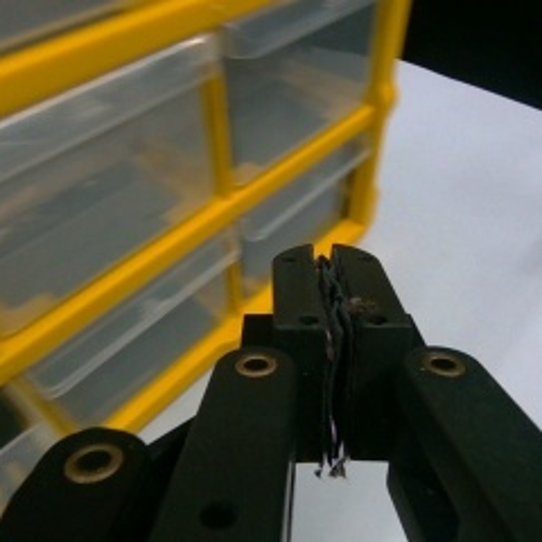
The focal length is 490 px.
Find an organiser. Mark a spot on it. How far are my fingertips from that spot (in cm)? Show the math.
Where the fingertips would meet: at (320, 299), depth: about 11.2 cm
Organiser: at (86, 357), depth: about 20.6 cm
Forward = object depth - fingertip depth = 20.6 - 11.2 = 9.4 cm
Right of the fingertips: about -8.9 cm
Down from the fingertips: about 3.0 cm
Total distance = sqrt(forward^2 + right^2 + down^2) = sqrt(9.4^2 + (-8.9)^2 + 3.0^2) = 13.3 cm
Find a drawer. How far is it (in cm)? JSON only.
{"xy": [35, 199], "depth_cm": 16.2}
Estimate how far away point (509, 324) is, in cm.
33.4
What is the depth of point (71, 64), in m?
0.144
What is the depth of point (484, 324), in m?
0.334
